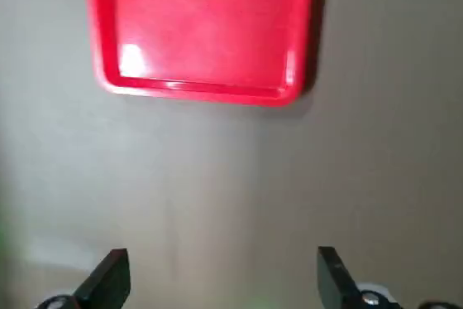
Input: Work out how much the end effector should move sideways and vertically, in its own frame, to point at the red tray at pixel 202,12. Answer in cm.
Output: 5.5 centimetres to the left; 20.5 centimetres up
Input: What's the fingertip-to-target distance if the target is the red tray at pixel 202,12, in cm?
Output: 41.3 centimetres
